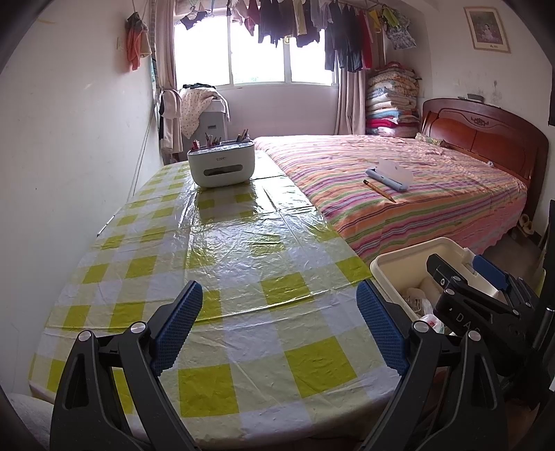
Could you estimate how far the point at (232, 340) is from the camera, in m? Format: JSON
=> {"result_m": 0.204}
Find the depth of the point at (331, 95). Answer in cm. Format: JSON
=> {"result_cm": 259.2}
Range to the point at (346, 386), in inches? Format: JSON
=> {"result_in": 5.9}
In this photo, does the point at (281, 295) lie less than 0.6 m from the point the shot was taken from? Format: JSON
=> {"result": true}
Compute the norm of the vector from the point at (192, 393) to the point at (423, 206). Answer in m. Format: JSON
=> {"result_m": 0.628}
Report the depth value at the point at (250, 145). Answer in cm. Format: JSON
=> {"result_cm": 57.8}
